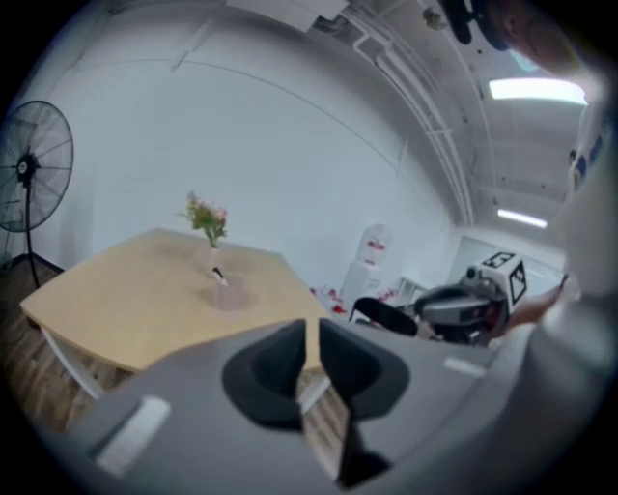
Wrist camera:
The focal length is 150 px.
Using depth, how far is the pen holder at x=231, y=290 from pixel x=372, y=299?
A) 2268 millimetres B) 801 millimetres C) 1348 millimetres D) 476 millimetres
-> B) 801 millimetres
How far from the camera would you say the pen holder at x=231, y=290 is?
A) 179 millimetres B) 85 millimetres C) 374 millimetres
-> C) 374 millimetres
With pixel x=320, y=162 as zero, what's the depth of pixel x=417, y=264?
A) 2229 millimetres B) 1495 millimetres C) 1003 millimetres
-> B) 1495 millimetres
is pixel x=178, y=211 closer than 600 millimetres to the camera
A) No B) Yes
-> A) No
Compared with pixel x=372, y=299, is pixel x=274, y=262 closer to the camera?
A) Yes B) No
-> B) No
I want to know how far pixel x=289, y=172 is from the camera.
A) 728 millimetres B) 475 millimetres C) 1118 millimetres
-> C) 1118 millimetres
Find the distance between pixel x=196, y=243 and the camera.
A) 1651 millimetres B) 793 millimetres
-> B) 793 millimetres
